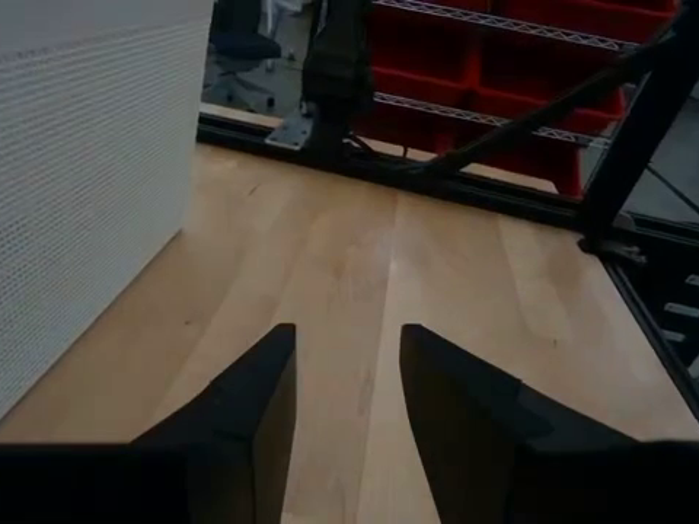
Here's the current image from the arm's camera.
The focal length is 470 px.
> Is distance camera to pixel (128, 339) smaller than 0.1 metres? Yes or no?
no
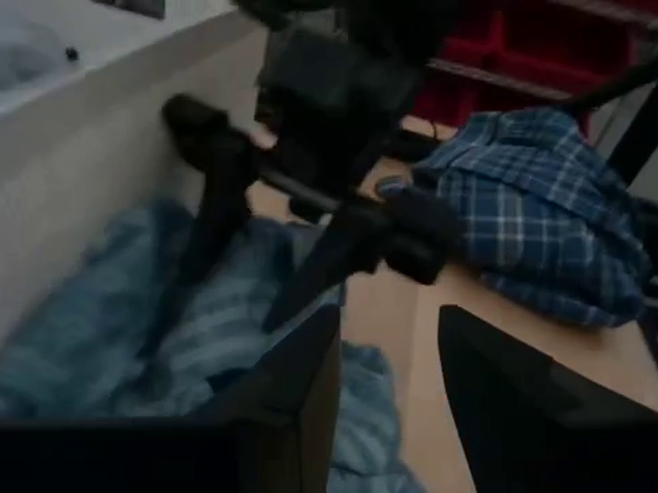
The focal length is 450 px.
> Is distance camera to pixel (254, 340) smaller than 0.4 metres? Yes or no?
yes
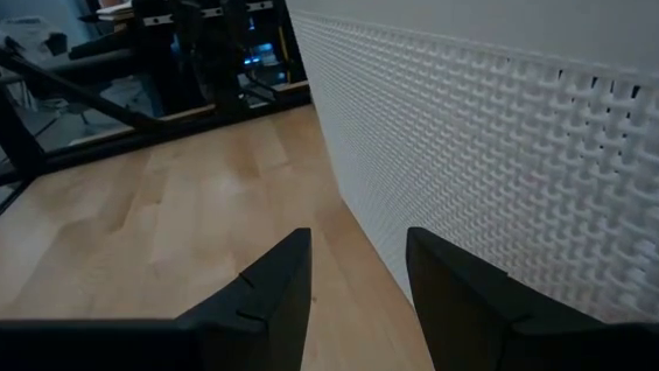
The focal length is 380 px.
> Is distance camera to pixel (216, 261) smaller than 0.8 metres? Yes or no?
yes
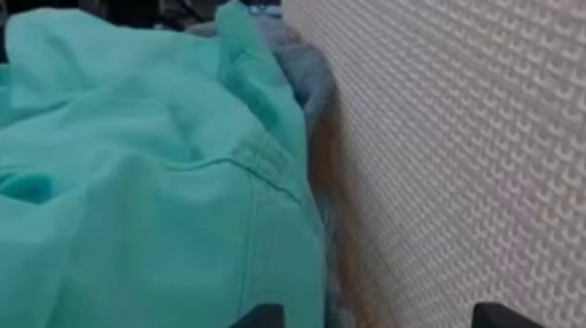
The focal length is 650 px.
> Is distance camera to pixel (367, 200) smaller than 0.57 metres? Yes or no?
yes
